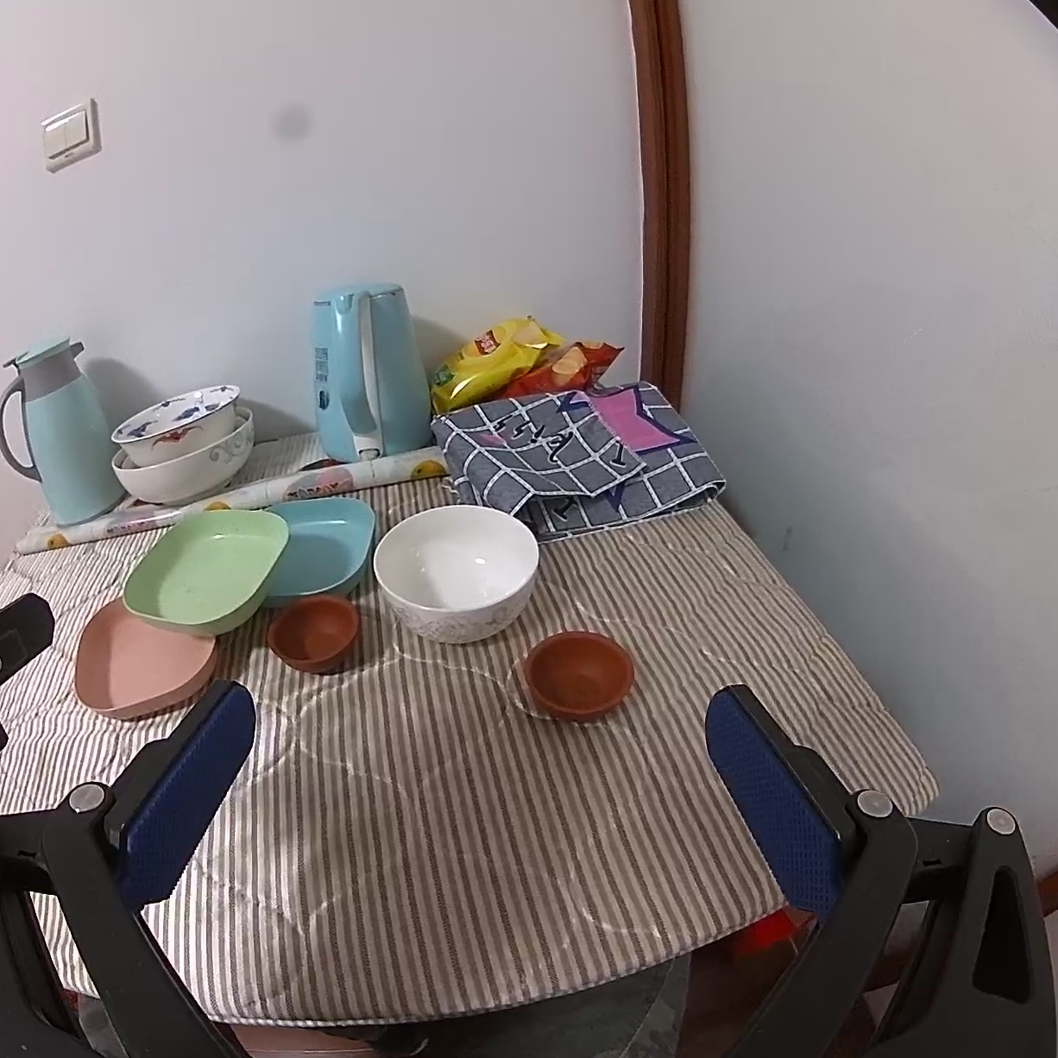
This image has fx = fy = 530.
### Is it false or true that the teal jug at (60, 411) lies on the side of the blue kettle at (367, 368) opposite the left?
False.

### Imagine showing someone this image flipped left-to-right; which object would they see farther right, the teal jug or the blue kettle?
The teal jug.

